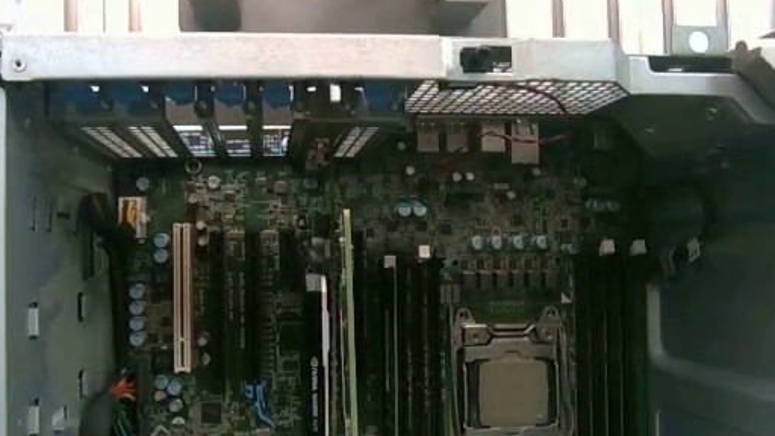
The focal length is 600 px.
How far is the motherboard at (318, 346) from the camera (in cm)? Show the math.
Real size ≈ 31.2 cm
Endpoints: (132, 352), (636, 336)
Apparent size = √((636 - 132)² + (352 - 336)²) = 504 px
Depth = focal length × real size / apparent size = 600 × 31.2 / 504 = 37.1 cm
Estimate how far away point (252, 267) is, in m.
0.35
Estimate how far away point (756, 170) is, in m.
0.29
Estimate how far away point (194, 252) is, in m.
0.35
